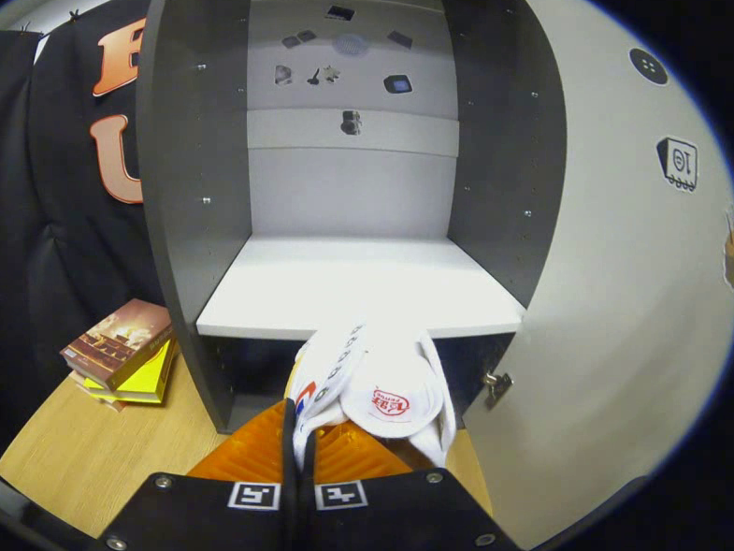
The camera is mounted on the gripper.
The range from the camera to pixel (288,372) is 16.8 inches.
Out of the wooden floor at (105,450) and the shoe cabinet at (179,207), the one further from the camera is the wooden floor.
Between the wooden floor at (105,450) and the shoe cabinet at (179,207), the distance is 19.9 inches.
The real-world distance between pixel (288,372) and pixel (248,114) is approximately 18.0 inches.
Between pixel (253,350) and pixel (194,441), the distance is 8.5 inches.
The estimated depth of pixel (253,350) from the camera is 18.0 inches.
